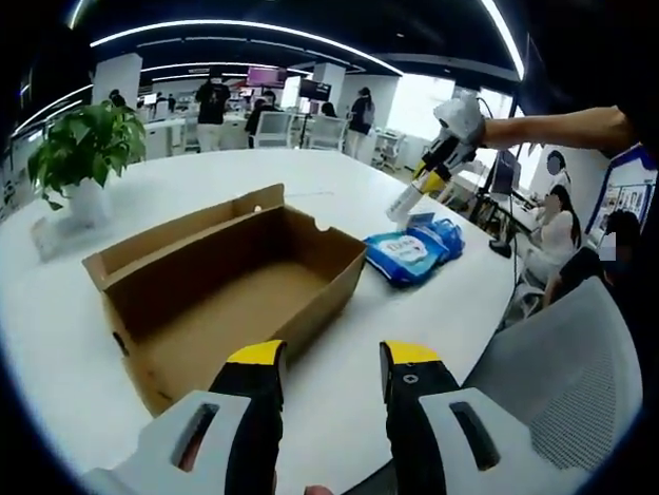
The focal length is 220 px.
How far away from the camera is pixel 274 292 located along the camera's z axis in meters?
0.30

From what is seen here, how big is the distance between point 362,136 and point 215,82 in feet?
8.26

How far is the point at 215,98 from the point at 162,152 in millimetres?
999

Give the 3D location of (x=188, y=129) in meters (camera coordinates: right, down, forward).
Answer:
(-1.882, -1.547, 2.203)

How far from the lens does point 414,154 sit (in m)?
4.61

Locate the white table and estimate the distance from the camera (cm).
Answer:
[432,316], 31.9 cm

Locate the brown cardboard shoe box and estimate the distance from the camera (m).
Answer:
(232, 289), 0.291 m

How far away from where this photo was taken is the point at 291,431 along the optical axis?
6.29 inches

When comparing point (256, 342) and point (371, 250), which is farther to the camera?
point (371, 250)

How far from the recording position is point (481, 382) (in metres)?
0.20

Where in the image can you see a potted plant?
[84,147]

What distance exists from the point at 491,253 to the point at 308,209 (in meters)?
0.56

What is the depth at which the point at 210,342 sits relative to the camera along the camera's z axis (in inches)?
8.53

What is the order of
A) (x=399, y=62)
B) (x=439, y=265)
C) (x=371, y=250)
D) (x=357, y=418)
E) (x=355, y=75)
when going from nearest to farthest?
(x=357, y=418)
(x=371, y=250)
(x=439, y=265)
(x=399, y=62)
(x=355, y=75)

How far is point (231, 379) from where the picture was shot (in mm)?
71

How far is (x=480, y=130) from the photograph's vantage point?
271 mm

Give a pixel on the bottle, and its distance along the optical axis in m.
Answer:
(403, 207), 0.405 m

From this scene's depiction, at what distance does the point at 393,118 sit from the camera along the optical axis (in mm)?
4849

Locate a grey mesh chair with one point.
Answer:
(559, 374)

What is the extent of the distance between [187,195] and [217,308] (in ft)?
1.30

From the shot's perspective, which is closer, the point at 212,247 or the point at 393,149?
the point at 212,247

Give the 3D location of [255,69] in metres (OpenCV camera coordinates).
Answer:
(-1.105, -2.599, 2.354)
